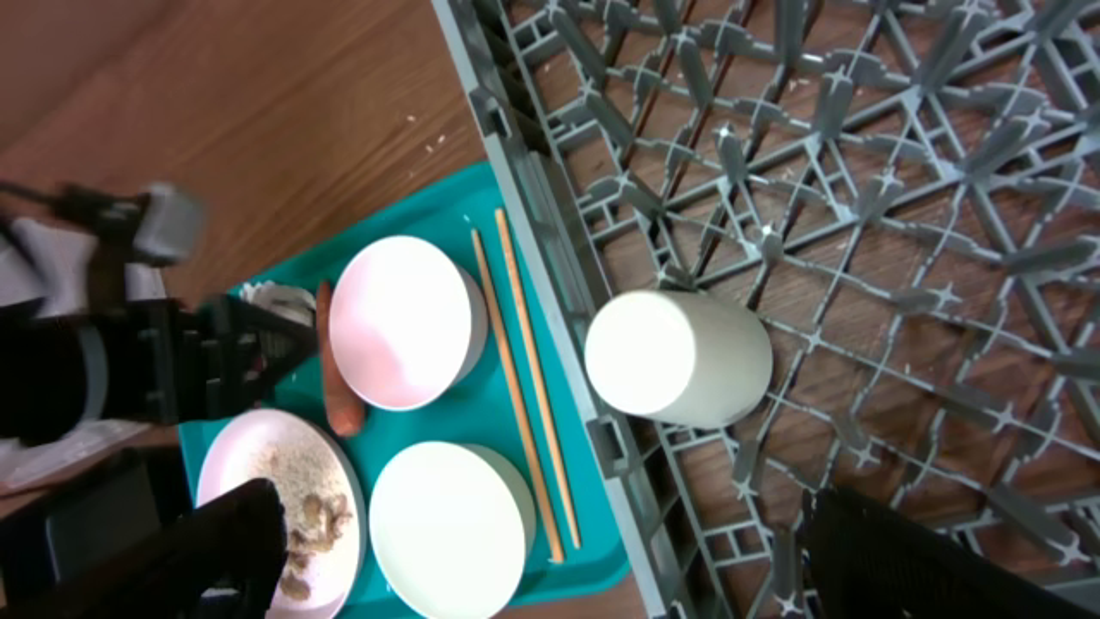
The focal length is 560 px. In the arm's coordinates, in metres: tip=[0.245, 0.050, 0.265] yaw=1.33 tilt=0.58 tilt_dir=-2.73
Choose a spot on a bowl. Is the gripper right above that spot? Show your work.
Bowl: pixel (406, 318)
Spot straight below the gripper: (682, 397)
Gap right in the picture: about -0.200 m
Gap up in the picture: about 0.034 m
Picture right, in the arm's axes = (cos(yaw), sin(yaw)) = (cos(1.33), sin(1.33)) = (0.238, 0.971)
Picture up, in the arm's axes = (-sin(yaw), cos(yaw)) = (-0.971, 0.238)
Move = gap right * picture right + gap up * picture up = -0.200 * (0.238, 0.971) + 0.034 * (-0.971, 0.238) = (-0.081, -0.186) m
New position = tip + move = (0.245, 0.050) + (-0.081, -0.186) = (0.164, -0.136) m
Distance to move = sqrt((-0.081)^2 + (-0.186)^2) = 0.203 m
Lined up (within 0.02 m)? 0.203 >= 0.02, so no
